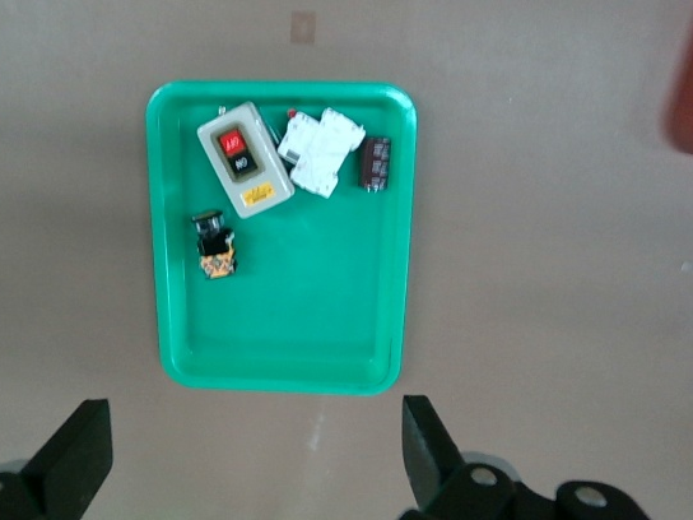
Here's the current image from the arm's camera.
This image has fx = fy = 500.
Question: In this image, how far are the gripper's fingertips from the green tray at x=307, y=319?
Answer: 39.0 cm.

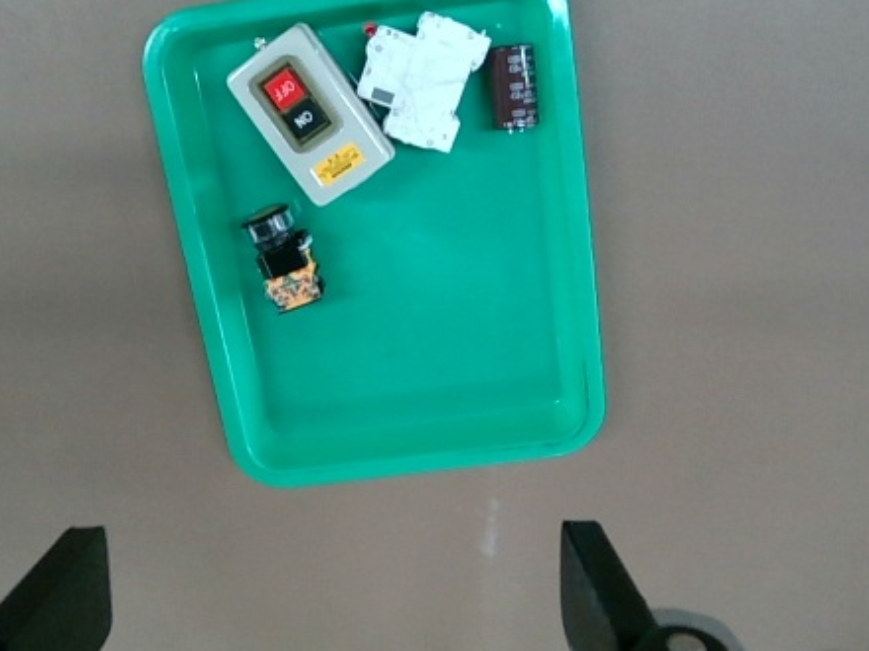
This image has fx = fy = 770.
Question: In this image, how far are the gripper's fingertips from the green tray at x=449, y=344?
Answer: 37.9 cm.

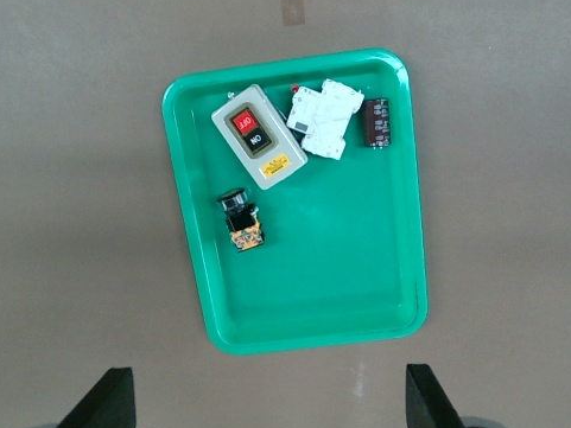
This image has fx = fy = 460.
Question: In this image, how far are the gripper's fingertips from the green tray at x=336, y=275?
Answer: 39.6 cm.

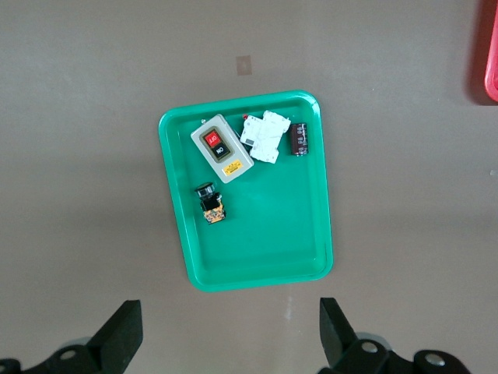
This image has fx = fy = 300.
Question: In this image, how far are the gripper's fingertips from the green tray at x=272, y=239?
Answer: 39.6 cm.

